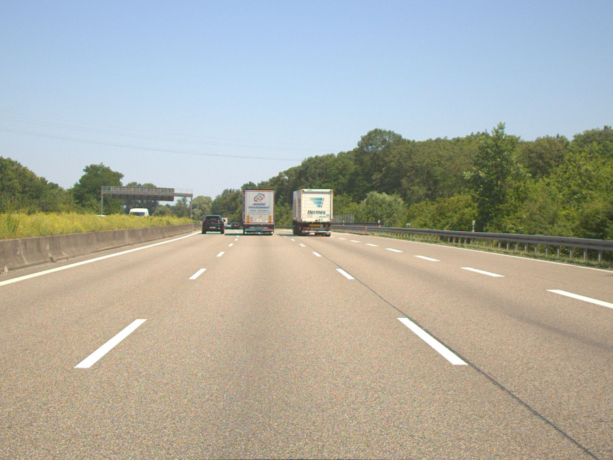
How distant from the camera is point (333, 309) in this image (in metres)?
20.8

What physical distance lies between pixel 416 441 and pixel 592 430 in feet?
4.50

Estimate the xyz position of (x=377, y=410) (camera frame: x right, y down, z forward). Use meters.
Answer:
(0.55, 1.40, 10.25)

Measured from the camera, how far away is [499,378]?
12267 millimetres

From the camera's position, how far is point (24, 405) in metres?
10.2

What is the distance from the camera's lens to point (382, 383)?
1188 centimetres

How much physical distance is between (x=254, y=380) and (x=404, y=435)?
3183 mm

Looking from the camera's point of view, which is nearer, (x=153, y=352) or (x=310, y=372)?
(x=310, y=372)

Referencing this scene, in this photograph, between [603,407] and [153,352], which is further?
[153,352]

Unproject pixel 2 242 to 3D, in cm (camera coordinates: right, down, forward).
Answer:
(-786, 32, 3382)

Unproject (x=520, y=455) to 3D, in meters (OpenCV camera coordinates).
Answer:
(1.36, 1.42, 8.35)

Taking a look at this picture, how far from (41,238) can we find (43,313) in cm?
2026

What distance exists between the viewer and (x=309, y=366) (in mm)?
13076

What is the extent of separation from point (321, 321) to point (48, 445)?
33.0ft

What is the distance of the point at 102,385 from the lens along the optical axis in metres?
11.6

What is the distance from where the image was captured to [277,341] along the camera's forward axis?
612 inches

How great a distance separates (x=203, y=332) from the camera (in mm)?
16681

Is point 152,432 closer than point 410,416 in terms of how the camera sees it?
Yes

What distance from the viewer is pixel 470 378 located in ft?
40.1

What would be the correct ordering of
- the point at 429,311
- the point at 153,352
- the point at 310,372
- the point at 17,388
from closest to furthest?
1. the point at 17,388
2. the point at 310,372
3. the point at 153,352
4. the point at 429,311

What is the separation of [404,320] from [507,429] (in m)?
9.50

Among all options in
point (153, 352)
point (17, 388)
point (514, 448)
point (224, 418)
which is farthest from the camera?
point (153, 352)

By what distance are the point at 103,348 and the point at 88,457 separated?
6.46 metres
